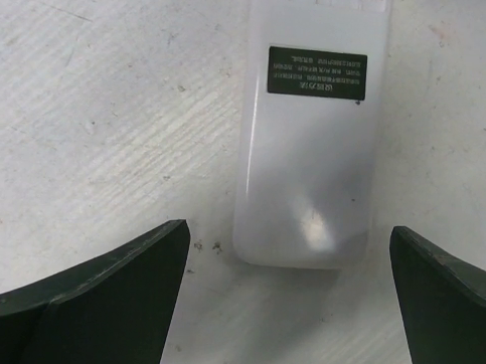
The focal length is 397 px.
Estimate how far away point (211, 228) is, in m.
0.163
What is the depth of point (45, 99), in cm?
15.1
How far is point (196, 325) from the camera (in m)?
0.165
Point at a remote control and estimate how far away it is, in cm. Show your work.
Position in the image: (308, 173)
Edges: (244, 100), (379, 111)
Apparent size = √((379 − 244)² + (111 − 100)²) = 135 px
Actual size ≈ 5.0 cm
Distance from the camera = focal length × actual size ÷ apparent size = 397 × 5.0 ÷ 135 = 14.7 cm
